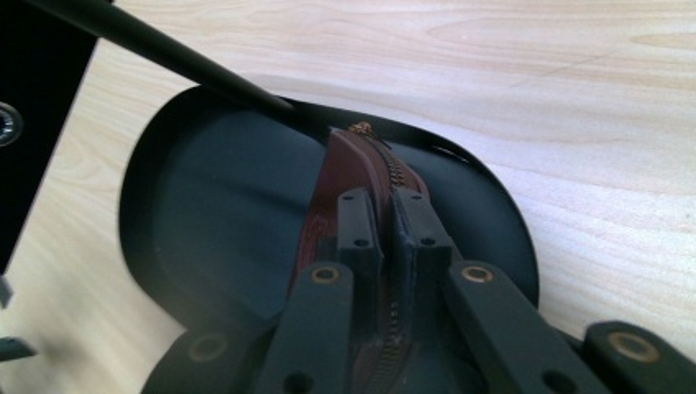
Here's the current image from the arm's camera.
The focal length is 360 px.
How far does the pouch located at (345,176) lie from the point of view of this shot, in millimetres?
Roughly 167 millimetres
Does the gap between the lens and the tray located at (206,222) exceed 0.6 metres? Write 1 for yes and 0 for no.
0
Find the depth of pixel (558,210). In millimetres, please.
Roughly 159 millimetres
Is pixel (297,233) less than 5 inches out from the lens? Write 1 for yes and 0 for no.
0
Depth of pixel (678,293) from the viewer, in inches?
Roughly 5.3 inches
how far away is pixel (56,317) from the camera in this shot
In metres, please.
Roughly 0.345 metres
